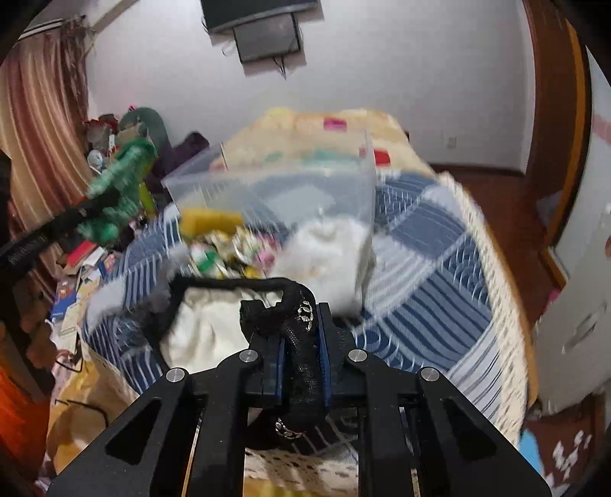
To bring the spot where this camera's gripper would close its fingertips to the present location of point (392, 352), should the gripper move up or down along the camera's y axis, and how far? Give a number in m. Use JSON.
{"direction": "down", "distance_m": 0.029}

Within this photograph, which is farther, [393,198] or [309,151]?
[309,151]

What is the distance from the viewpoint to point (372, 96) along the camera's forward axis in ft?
4.054

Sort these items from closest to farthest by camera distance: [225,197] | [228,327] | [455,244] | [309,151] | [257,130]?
[228,327] → [455,244] → [225,197] → [309,151] → [257,130]

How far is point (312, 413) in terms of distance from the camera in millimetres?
74

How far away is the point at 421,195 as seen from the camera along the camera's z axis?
247 millimetres

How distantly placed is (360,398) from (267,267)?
5.55 inches

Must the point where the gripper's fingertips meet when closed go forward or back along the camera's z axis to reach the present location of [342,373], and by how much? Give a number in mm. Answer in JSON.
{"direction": "back", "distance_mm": 59}

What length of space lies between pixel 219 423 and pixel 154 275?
24.6cm

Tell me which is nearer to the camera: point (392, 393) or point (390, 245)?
point (392, 393)

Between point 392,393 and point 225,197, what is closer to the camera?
point 392,393

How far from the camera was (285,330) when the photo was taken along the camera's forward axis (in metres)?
0.095

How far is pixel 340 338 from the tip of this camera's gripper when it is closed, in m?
0.044

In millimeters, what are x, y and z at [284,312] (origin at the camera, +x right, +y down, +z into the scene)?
(-6, 25, 101)

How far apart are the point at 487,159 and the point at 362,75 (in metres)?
1.220

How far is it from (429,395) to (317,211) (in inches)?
7.85

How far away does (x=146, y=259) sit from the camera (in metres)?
0.266

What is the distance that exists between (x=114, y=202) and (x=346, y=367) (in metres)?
0.215

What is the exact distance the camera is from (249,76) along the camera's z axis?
1.206 meters

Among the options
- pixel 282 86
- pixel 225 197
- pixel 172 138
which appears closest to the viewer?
pixel 225 197

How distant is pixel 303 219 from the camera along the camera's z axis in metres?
0.244

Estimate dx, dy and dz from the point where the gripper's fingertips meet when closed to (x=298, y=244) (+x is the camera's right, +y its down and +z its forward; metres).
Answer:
(-0.001, -0.044, 0.045)

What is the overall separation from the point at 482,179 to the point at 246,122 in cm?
185.4

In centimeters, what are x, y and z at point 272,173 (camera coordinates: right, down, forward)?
(-2.4, -7.5, 21.2)

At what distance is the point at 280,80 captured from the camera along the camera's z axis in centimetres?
122.7

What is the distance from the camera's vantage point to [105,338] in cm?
17.4

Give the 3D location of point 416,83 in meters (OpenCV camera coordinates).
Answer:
(0.776, -1.120, 1.111)
